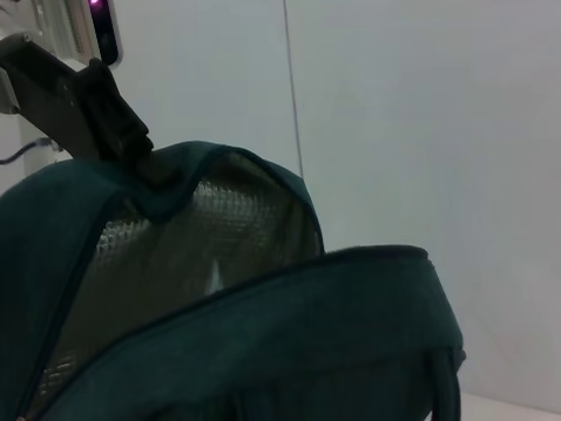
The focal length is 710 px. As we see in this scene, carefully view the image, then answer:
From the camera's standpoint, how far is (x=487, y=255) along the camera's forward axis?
1.950ft

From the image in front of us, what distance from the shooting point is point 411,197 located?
64.4 centimetres

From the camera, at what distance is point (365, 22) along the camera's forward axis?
0.655m

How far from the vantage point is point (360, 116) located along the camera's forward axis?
0.675 m

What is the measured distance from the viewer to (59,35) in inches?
20.62

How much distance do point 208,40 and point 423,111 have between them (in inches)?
12.64

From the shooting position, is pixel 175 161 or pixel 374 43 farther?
pixel 374 43

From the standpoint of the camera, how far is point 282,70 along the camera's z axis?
74.8cm

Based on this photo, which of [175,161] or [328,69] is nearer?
[175,161]

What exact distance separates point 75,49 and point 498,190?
0.348 meters

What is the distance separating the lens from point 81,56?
1.764 ft

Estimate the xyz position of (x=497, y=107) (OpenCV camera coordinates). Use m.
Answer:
(0.170, -0.081, 0.568)

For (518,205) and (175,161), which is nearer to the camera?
(175,161)

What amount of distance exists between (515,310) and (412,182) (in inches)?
5.51

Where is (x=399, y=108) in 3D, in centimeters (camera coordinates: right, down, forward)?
(10.6, -9.1, 63.9)

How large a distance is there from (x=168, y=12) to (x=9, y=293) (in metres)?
0.628

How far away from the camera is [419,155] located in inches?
24.83

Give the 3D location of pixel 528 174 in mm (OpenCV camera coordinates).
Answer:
(190, -28, 556)

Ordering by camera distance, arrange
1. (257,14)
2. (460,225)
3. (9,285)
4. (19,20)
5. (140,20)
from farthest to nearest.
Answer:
(140,20)
(257,14)
(460,225)
(19,20)
(9,285)

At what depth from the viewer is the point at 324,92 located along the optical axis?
0.706 meters

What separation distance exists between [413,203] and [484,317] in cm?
11.5

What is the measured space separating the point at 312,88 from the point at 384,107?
0.095 meters

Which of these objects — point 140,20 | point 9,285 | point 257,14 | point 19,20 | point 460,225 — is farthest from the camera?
point 140,20
